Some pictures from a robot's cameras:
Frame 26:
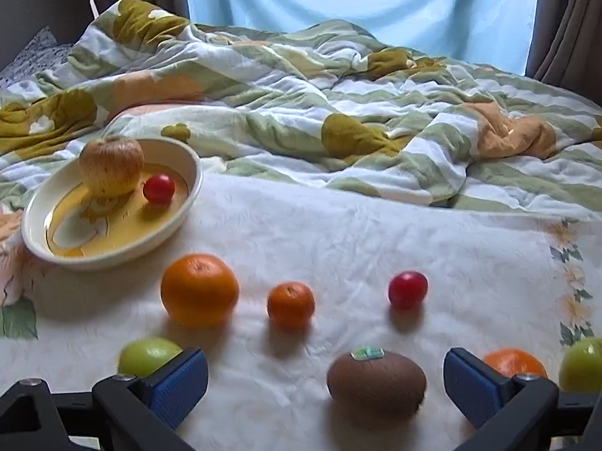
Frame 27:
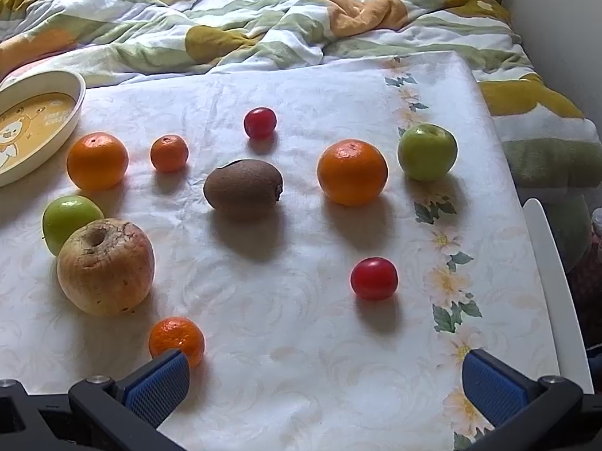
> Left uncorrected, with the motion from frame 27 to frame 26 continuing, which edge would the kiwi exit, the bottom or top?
bottom
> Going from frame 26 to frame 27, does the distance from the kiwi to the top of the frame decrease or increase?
decrease
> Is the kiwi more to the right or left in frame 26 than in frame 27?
right
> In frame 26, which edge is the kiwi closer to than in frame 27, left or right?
right
